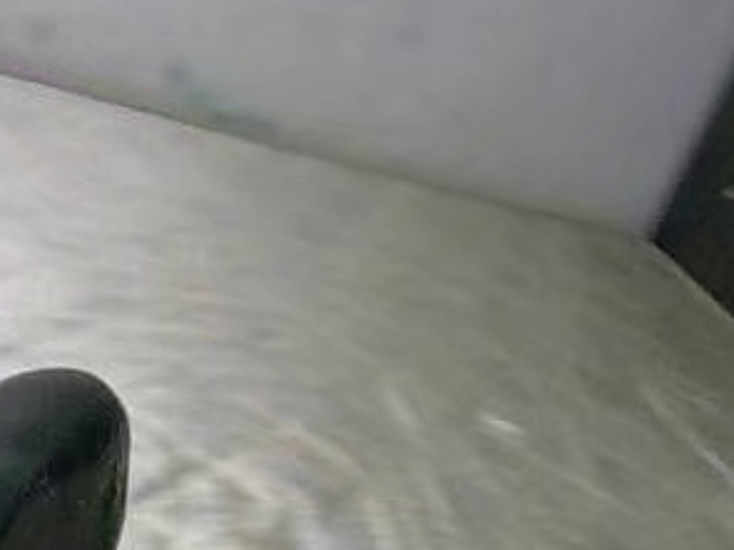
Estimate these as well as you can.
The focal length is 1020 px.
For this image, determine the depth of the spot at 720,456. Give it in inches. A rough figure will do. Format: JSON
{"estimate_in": 43}

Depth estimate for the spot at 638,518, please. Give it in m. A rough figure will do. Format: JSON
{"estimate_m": 0.90}

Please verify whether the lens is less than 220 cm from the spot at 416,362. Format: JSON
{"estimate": true}

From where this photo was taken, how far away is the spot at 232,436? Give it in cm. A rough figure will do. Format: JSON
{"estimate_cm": 80}

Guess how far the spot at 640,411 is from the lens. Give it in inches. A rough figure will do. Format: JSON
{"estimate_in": 44}

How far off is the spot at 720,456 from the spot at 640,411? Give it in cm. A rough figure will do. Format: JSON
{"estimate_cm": 10}

